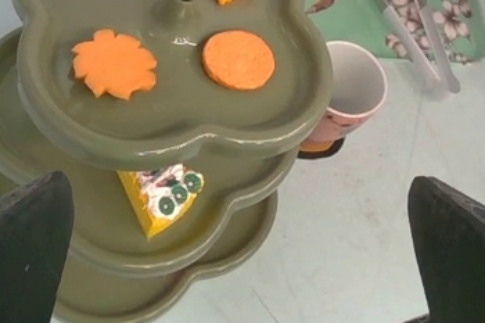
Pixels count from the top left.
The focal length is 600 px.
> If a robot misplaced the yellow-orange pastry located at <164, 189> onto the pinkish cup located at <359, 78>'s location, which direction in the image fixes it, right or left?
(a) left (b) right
a
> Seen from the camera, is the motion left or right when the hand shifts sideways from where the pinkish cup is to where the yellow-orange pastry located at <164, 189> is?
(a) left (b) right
a
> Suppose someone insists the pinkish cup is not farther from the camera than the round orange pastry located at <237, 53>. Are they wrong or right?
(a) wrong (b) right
a
